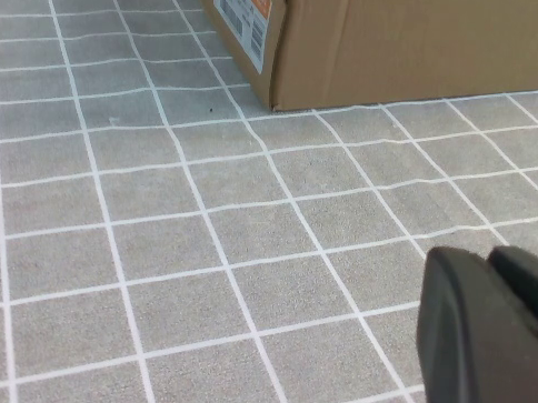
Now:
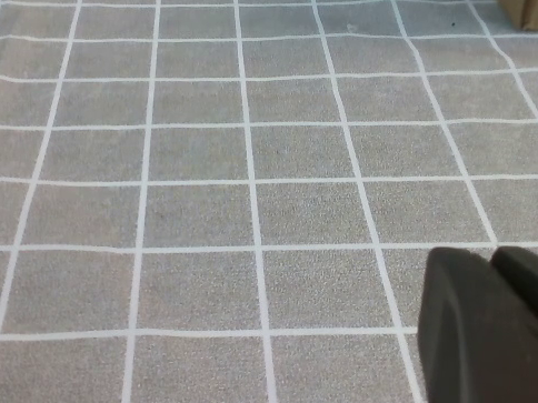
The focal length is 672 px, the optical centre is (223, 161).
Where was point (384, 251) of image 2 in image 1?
[148, 361]
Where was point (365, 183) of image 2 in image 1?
[129, 287]
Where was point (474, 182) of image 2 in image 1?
[233, 271]
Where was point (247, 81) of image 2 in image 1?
[3, 188]
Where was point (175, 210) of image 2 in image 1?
out of view
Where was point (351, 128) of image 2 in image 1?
[115, 228]
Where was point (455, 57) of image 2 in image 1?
[213, 143]
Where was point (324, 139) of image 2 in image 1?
[86, 244]
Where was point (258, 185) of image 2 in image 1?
[13, 307]
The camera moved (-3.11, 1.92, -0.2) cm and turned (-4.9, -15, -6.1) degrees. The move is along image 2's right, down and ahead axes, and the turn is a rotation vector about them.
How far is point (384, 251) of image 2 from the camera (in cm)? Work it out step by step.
Same point in image 1: (148, 361)
Lens distortion: small
With the camera's turn undone = (148, 361) rotated by (4.9, 15, 6.1) degrees = (307, 300)
Parallax in x = 307 − 384 = -77 px
Pixels from centre = 307 − 223 = 84 px
Depth = (focal length × move right − pixels from centre × move ahead) / parallax = (672 × (-3.11) − 84 × (-0.2)) / (-77) = (-2089.92 − (-16.8)) / (-77) = -2073.12 / (-77) = 26.9 cm
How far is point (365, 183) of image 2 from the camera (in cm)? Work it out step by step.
Same point in image 1: (129, 287)
Lens distortion: small
With the camera's turn undone = (129, 287) rotated by (4.9, 15, 6.1) degrees = (296, 227)
Parallax in x = 296 − 365 = -69 px
Pixels from centre = 296 − 223 = 73 px
Depth = (focal length × move right − pixels from centre × move ahead) / parallax = (672 × (-3.11) − 73 × (-0.2)) / (-69) = (-2089.92 − (-14.6)) / (-69) = -2075.32 / (-69) = 30.1 cm
